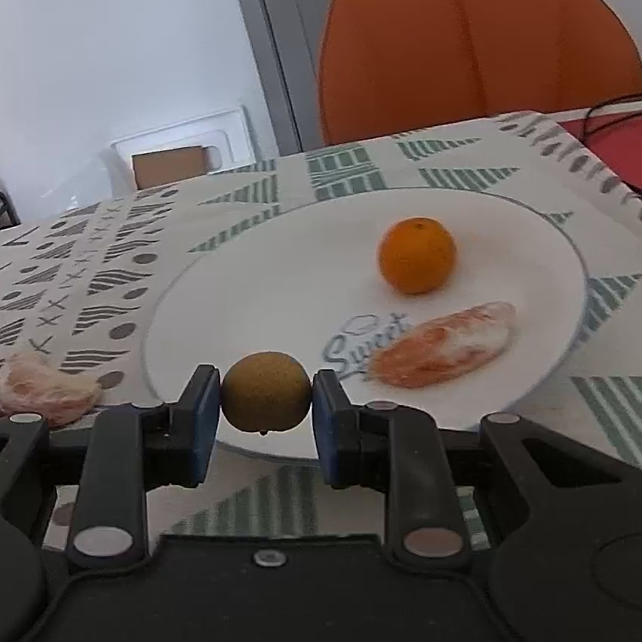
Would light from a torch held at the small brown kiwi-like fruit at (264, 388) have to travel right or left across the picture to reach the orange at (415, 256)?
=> right
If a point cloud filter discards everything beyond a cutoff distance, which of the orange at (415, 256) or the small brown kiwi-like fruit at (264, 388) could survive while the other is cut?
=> the small brown kiwi-like fruit
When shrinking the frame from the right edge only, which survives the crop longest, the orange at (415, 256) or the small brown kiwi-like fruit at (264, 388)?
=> the small brown kiwi-like fruit
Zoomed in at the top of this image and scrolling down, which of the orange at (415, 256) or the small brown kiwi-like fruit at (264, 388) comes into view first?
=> the orange
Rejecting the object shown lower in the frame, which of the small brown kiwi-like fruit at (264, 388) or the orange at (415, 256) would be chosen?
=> the orange
